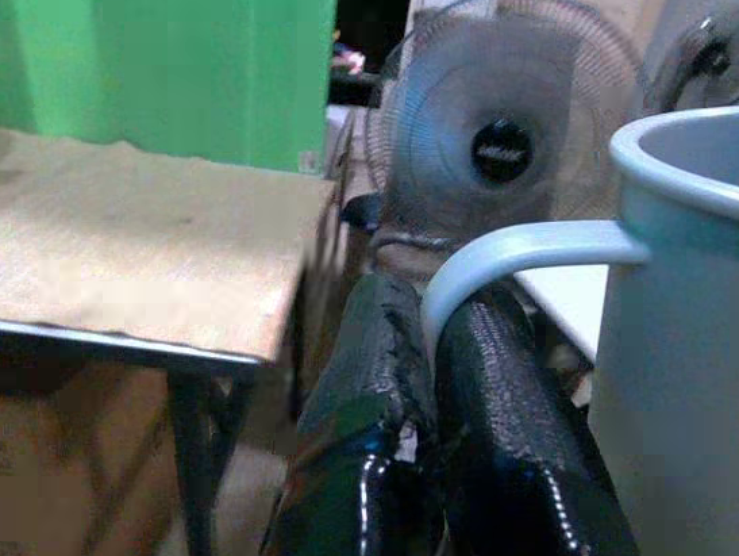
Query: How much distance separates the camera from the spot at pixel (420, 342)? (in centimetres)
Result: Roughly 7.4 centimetres.
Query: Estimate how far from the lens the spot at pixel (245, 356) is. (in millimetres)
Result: Depth: 339 millimetres.
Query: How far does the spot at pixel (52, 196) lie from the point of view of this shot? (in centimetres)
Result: The spot at pixel (52, 196) sits about 49.2 centimetres away.
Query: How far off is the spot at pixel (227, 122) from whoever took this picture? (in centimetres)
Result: Roughly 58.6 centimetres from the viewpoint.
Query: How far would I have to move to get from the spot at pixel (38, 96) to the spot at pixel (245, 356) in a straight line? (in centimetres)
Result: Best guess: 45.3 centimetres.
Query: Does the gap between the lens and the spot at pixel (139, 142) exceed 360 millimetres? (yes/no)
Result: yes
